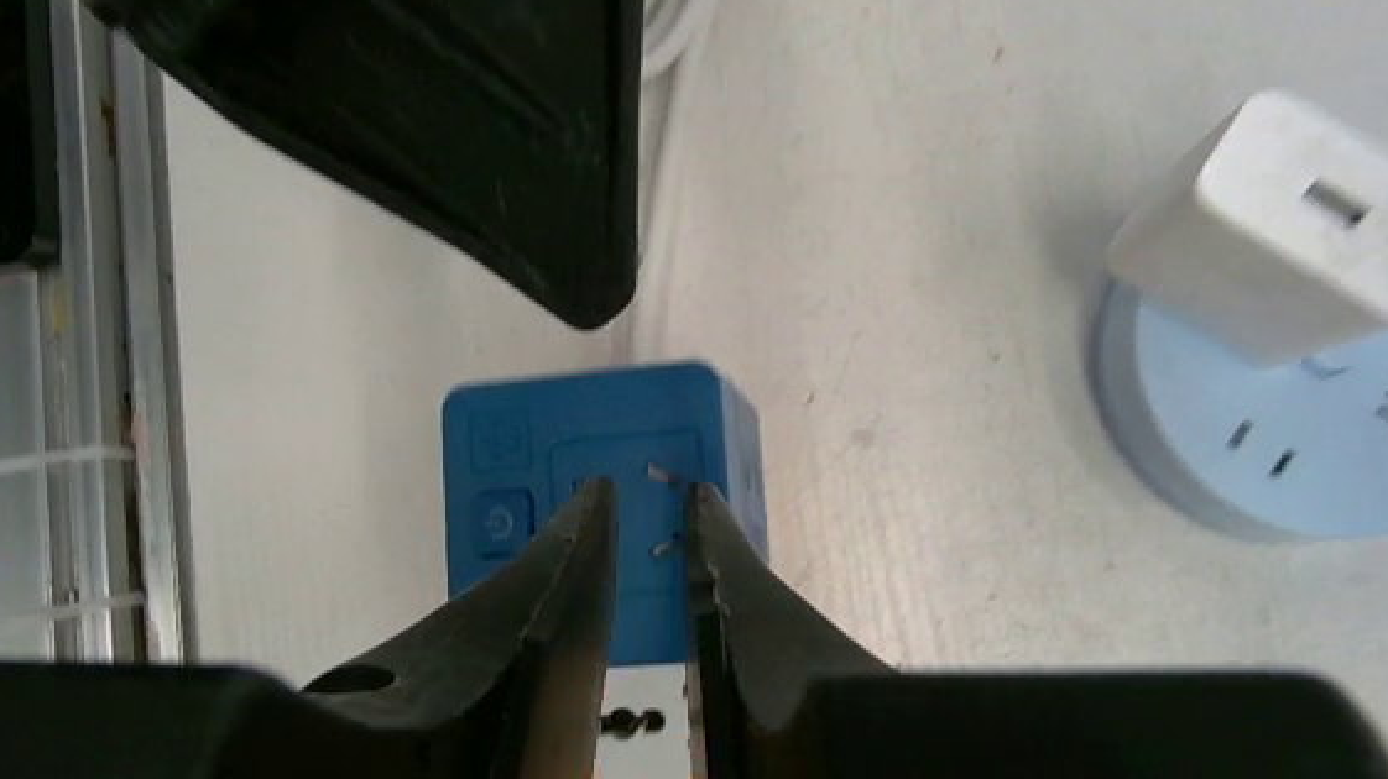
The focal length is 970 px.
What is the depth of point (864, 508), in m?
0.281
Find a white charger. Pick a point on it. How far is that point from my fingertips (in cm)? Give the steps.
Where the fingertips would meet: pixel (647, 505), depth ≈ 14.9 cm
White charger: pixel (1295, 241), depth ≈ 20.1 cm
Forward = object depth - fingertip depth = 20.1 - 14.9 = 5.2 cm
Right of the fingertips ≈ 13.3 cm
Down from the fingertips ≈ -4.9 cm
Distance = sqrt(forward^2 + right^2 + down^2) = sqrt(5.2^2 + 13.3^2 + (-4.9)^2) = 15.1 cm
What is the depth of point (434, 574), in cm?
28.5
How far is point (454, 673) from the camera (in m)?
0.078
